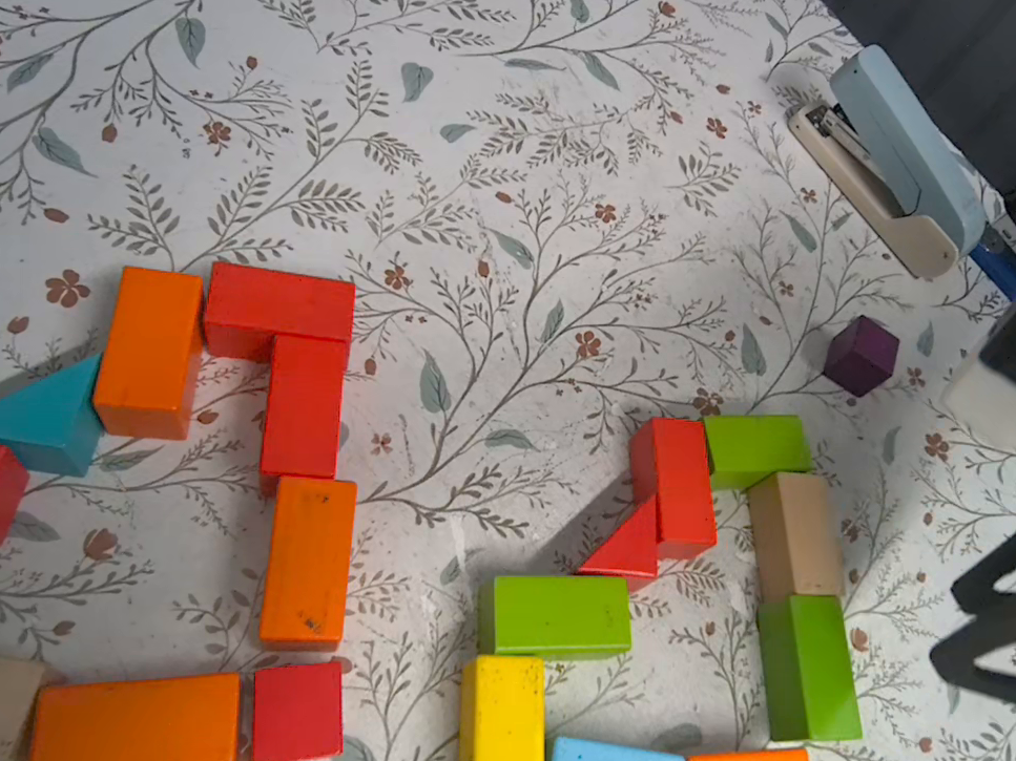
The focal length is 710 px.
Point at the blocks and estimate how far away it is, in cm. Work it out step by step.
Pixel: (304, 564)
Endpoints: (269, 561), (349, 570)
Apparent size = √((349 - 269)² + (570 - 561)²) = 81 px
Physical size ≈ 2.9 cm
Distance = focal length · physical size / apparent size = 710 · 2.9 / 81 = 25.4 cm
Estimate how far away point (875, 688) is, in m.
0.366
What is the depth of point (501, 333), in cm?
37.3
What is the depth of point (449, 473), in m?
0.334
